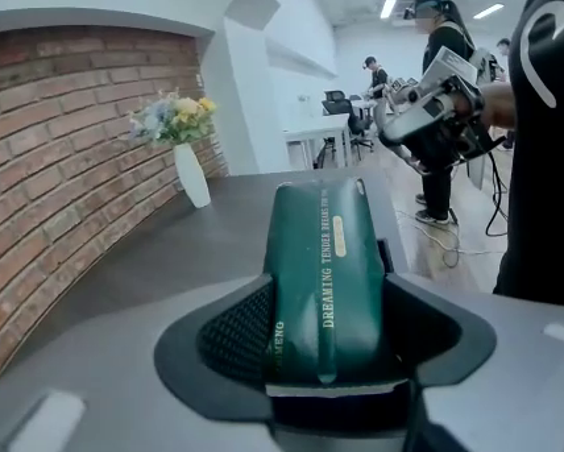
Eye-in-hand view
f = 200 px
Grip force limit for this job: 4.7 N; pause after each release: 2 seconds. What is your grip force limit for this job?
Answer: 4.7 N
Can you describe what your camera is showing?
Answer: A black gripper holds a green packet with gold lettering above a grey table, with a white vase of flowers by a brick wall on the left and people in a bright room on the right.
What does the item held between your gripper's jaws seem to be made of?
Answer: Paper or thin plastic packaging
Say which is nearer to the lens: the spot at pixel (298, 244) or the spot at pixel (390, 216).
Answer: the spot at pixel (298, 244)
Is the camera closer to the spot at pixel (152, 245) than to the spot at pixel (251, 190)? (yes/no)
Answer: yes
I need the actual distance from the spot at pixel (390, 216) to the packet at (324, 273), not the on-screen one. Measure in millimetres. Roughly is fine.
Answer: 370 millimeters
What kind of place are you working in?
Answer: An indoor office or lab space
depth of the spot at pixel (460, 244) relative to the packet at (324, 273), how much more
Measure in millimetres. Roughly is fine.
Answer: 867 millimeters
